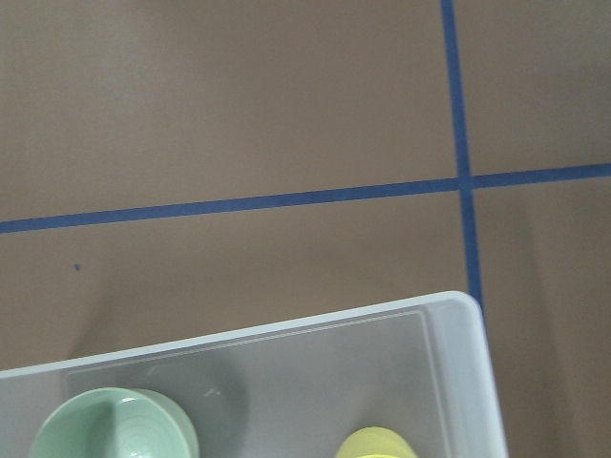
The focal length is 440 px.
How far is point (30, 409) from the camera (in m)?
0.357
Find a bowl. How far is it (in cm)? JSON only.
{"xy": [105, 422], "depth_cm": 35.0}
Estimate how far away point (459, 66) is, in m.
0.355
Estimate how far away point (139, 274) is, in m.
0.364
